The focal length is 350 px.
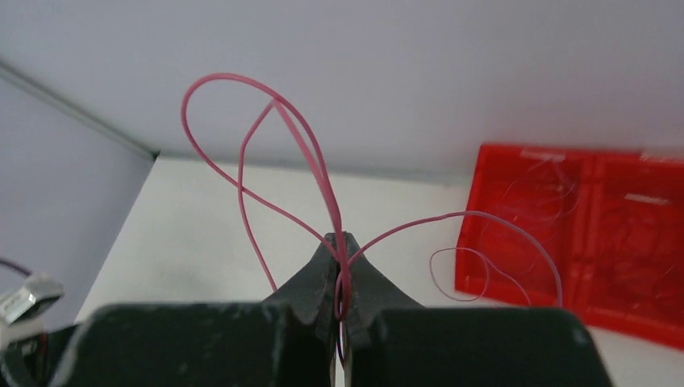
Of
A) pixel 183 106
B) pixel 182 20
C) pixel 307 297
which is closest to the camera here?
pixel 307 297

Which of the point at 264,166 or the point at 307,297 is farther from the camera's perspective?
the point at 264,166

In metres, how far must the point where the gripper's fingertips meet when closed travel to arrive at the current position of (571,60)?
0.277

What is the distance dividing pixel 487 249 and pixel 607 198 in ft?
0.501

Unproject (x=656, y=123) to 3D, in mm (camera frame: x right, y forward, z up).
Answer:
(298, 327, 69)

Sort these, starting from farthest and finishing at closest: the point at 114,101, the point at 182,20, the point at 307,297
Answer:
the point at 114,101, the point at 182,20, the point at 307,297

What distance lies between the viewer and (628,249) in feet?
1.283

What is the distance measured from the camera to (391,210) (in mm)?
535

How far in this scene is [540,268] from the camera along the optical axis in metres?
0.413

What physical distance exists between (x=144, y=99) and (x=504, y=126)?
57.7 centimetres

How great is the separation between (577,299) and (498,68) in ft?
0.792

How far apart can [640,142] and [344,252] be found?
394 millimetres

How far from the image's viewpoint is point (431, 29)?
304mm

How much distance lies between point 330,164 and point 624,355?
0.469 m

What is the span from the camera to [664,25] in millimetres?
248

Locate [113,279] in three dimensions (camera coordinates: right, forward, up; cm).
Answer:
(-48.9, 73.6, -17.6)

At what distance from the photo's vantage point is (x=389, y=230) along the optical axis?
521 millimetres

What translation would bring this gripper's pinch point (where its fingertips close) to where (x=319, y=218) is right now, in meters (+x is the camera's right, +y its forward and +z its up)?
(-0.038, 0.435, -0.019)

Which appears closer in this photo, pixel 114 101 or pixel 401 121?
pixel 401 121

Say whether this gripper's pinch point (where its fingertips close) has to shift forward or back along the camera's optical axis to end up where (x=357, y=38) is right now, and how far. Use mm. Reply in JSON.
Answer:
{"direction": "forward", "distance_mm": 187}

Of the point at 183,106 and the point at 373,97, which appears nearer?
the point at 373,97

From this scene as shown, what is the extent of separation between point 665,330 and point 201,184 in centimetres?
75.2

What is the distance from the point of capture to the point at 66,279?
75.5cm

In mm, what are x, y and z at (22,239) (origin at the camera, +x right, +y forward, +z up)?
(-633, 682, -85)

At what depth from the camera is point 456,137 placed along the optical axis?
0.440m

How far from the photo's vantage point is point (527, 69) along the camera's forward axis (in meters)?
0.315

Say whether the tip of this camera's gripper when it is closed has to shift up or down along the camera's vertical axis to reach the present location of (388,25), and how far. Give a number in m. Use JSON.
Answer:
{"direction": "up", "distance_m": 0.173}
